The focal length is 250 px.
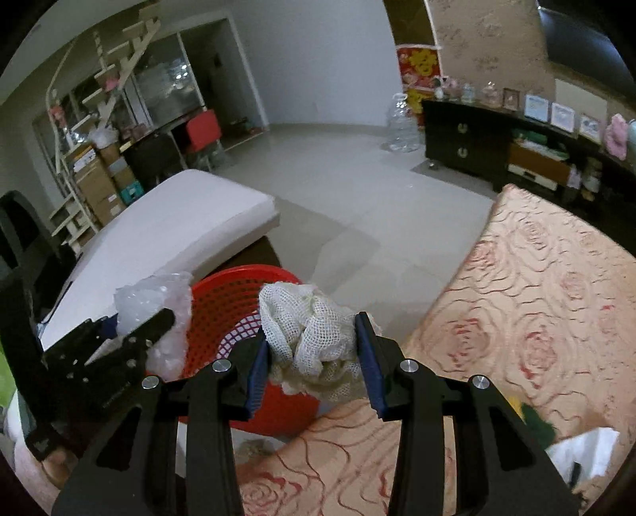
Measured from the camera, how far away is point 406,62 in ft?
4.033

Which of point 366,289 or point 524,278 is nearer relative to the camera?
point 524,278

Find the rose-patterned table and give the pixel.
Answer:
[537,310]

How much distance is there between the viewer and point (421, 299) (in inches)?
28.93

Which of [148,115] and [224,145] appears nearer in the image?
[148,115]

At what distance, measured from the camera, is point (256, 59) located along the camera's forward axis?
2.418 metres

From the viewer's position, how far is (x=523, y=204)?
0.348 m

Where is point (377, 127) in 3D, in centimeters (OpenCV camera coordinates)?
(55.4, -121.7, 194.6)

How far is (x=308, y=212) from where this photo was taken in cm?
126.3

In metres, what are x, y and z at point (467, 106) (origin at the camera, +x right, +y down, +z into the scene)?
(0.748, -0.767, 0.855)

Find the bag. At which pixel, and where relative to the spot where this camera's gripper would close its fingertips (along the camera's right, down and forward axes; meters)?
(155,310), offset (-0.134, 0.004, 0.040)

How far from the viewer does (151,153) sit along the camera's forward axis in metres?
1.731

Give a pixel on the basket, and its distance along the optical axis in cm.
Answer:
[227,306], 33.3 cm

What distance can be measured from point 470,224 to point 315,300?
105.9cm

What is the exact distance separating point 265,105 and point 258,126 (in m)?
0.472

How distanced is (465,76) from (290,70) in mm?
1988

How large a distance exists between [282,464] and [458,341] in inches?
8.84

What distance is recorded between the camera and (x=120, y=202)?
1693 mm

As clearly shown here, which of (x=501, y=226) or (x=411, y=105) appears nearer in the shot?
(x=501, y=226)

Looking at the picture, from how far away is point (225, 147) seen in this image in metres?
3.279
